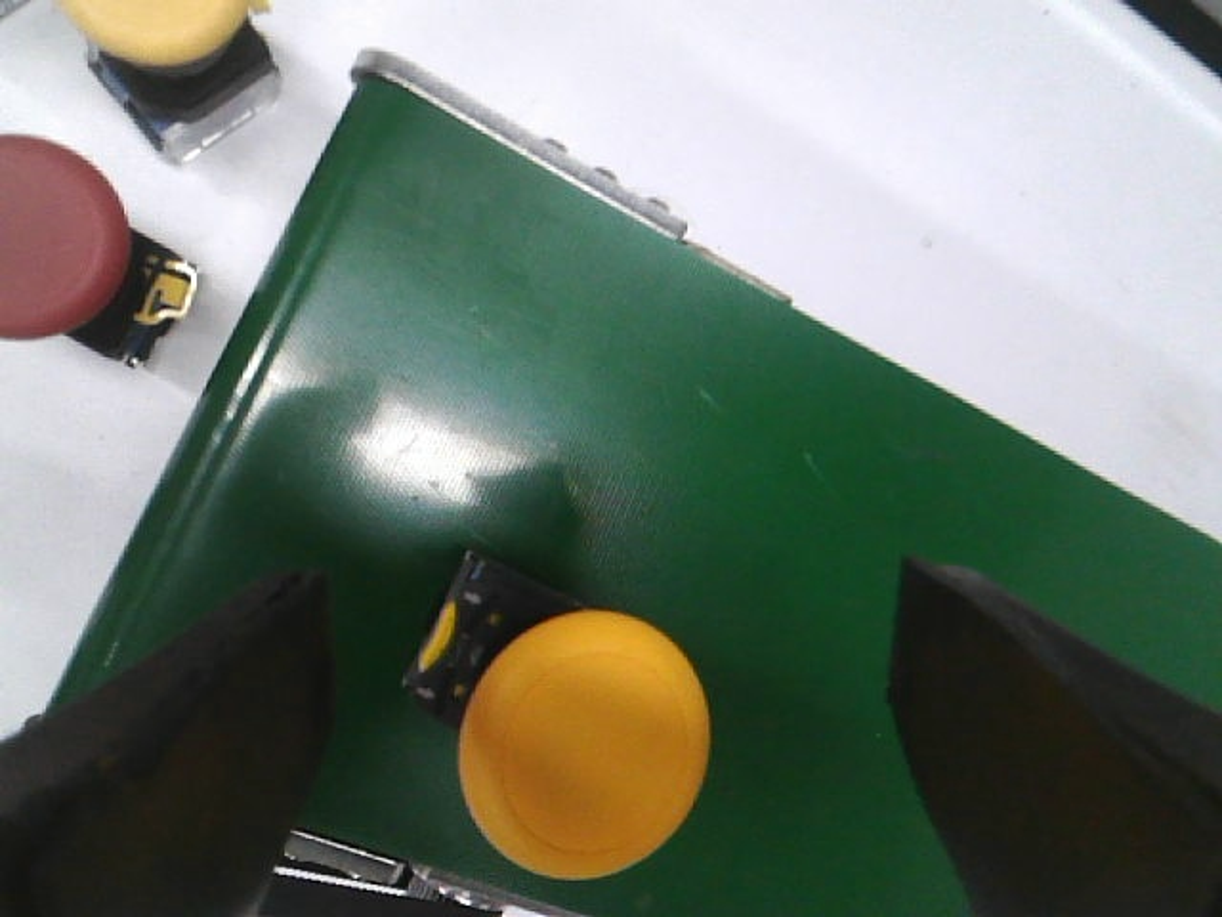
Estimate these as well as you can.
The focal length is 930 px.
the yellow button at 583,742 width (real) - 4.0cm.
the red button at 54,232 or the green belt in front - The red button.
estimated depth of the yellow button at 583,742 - 14.6cm.
